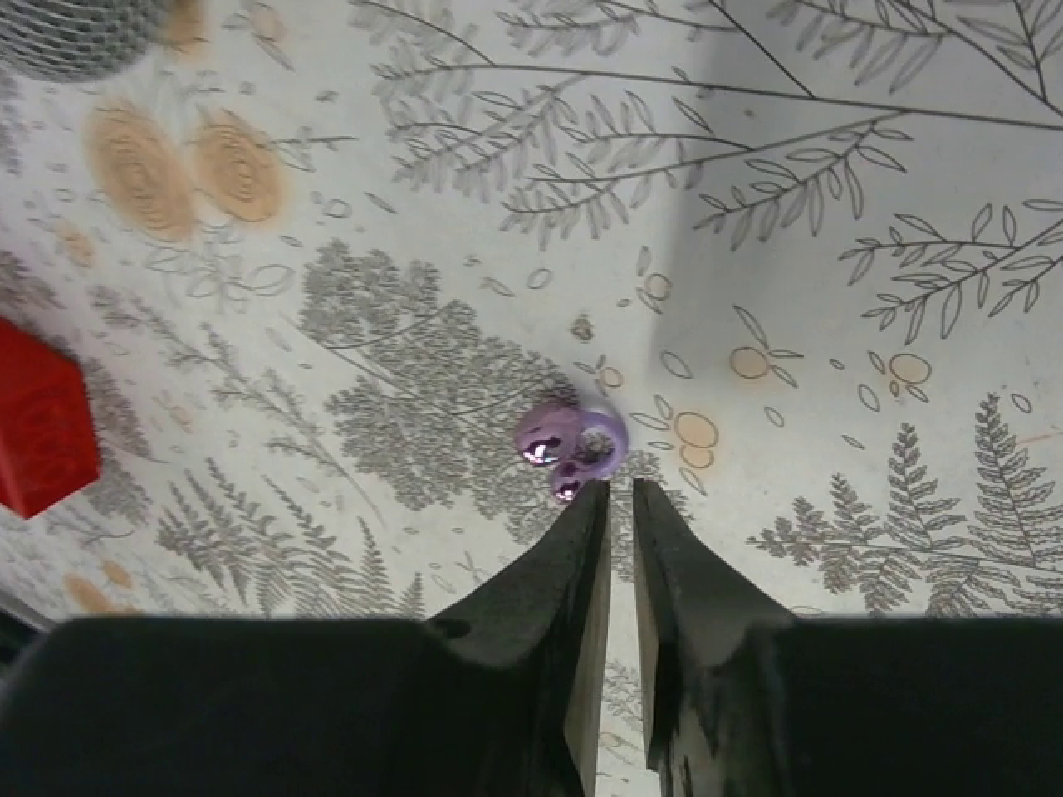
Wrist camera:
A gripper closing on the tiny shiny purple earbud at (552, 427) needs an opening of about 2.1 centimeters.
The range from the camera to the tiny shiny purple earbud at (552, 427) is 18.5 centimeters.
